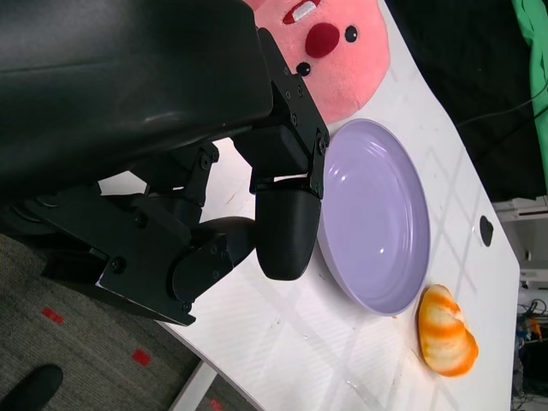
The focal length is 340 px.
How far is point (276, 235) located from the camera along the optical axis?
0.437 ft

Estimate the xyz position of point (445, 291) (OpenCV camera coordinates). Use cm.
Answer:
(20.9, 10.8, 42.2)

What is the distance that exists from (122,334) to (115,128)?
37.55 inches

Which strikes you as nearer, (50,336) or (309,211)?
(309,211)

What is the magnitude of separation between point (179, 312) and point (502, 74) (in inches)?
34.74

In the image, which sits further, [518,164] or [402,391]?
[518,164]

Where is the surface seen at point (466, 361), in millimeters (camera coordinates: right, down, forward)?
(214, 179, 384)

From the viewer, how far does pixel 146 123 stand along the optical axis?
2.48 inches

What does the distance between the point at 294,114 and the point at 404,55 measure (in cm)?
46.5

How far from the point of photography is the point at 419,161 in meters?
0.483

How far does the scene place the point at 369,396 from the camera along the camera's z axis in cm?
32.9

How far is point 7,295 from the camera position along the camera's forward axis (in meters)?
0.722

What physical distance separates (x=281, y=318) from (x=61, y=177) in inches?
9.24

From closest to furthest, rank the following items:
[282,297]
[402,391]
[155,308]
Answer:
[155,308], [282,297], [402,391]

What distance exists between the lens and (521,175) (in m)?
0.874

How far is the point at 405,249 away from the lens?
0.405 m

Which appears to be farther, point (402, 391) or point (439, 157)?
point (439, 157)

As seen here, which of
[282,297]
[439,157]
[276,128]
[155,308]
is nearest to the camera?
[155,308]

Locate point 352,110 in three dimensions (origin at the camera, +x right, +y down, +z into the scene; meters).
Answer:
(0.054, -0.070, 0.251)

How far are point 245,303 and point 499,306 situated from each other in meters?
0.583

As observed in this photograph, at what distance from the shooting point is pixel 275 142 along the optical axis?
12.4 cm

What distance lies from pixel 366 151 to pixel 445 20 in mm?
544

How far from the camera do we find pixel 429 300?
1.346ft
